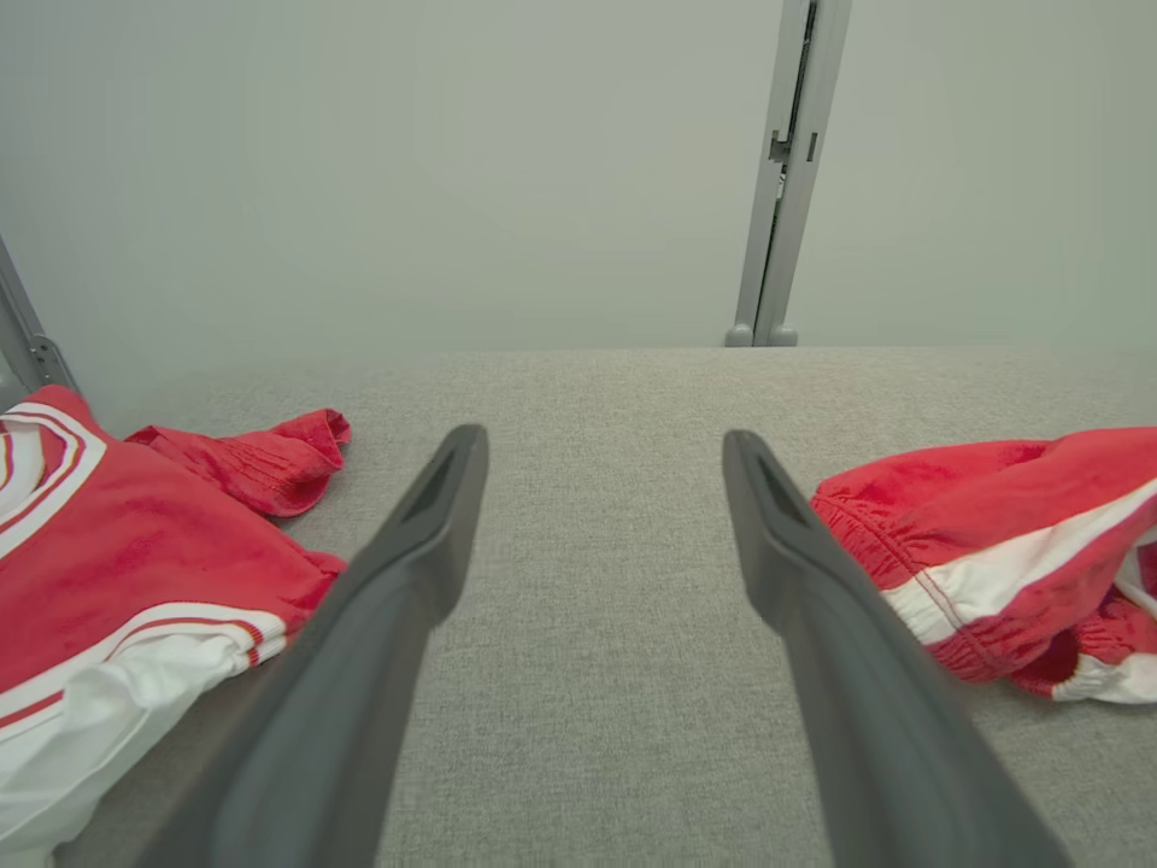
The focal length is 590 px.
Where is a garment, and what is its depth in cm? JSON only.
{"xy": [1094, 562], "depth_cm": 20.2}
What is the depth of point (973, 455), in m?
0.288
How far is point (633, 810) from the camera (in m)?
0.195
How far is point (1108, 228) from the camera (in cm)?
78.9
